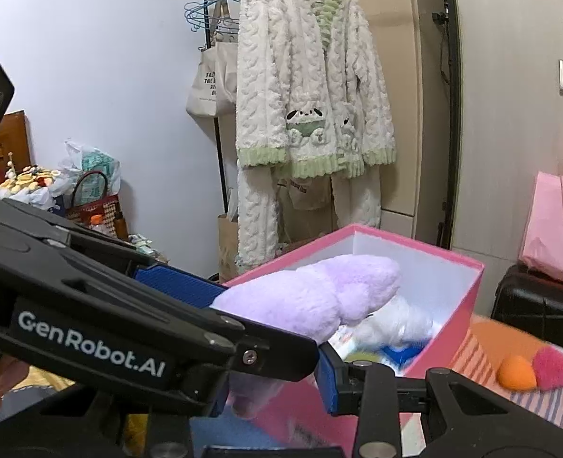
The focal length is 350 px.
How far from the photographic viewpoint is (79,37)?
3.276 ft

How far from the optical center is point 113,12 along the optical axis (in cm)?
105.2

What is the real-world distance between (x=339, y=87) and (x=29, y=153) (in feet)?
3.481

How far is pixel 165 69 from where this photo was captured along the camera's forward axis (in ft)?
4.205

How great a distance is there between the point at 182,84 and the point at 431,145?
1012 mm

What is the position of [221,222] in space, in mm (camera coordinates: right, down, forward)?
(-255, -29, 1512)

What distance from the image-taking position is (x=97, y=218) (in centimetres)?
94.4

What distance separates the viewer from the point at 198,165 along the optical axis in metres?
1.515

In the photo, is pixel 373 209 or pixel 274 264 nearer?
pixel 274 264

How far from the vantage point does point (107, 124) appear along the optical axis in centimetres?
118.8

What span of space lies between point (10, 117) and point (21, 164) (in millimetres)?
172

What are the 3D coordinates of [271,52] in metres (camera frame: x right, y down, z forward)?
(-0.023, -0.466, 0.853)

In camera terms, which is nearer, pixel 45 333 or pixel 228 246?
pixel 45 333

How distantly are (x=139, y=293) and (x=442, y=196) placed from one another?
142.9cm

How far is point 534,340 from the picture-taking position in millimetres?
400

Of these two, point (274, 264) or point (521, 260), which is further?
point (521, 260)

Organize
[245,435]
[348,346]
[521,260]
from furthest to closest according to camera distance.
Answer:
[521,260], [348,346], [245,435]

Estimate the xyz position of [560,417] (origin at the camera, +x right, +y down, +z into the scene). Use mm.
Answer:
(323, 200, 265)

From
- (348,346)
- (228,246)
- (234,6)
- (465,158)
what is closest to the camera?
(348,346)

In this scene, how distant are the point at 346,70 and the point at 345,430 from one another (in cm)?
106.2

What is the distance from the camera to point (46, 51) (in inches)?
36.62

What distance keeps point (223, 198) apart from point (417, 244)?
4.172ft

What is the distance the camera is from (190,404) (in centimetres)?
7.2
